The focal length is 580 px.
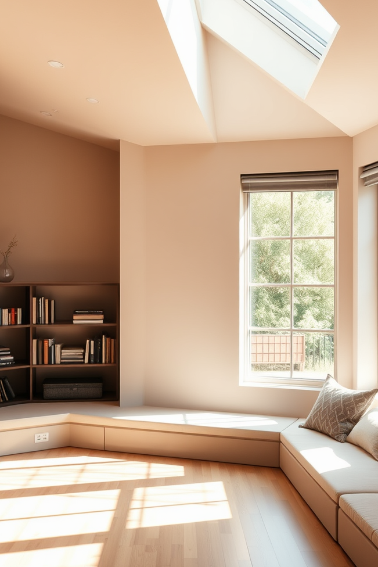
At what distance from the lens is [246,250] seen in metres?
5.68

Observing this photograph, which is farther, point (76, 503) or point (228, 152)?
point (228, 152)

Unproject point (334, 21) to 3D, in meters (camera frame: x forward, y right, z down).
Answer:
(4.19, 1.02, -1.84)

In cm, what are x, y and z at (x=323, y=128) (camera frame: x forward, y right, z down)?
(530, 119, -138)

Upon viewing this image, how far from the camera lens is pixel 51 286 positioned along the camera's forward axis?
623 cm

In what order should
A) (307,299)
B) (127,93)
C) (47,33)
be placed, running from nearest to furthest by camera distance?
(47,33), (127,93), (307,299)

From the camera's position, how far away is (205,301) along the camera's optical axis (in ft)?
18.6

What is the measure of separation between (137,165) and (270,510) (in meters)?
3.45

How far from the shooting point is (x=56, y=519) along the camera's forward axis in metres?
3.67

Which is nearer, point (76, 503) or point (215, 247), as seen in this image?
point (76, 503)

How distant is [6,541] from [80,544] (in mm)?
434

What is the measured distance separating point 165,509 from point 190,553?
667 mm

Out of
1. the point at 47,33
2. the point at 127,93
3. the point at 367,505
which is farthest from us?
the point at 127,93

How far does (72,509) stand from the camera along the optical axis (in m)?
3.85

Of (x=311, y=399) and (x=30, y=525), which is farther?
(x=311, y=399)

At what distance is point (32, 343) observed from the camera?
5783mm

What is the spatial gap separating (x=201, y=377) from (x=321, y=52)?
3040mm

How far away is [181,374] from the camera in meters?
5.72

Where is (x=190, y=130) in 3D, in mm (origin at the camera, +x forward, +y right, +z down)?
(5309, 8, -1383)

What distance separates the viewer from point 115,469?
476 cm

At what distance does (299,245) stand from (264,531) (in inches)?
109

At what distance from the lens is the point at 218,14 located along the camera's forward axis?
4705 millimetres

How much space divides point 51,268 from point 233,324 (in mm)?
2131
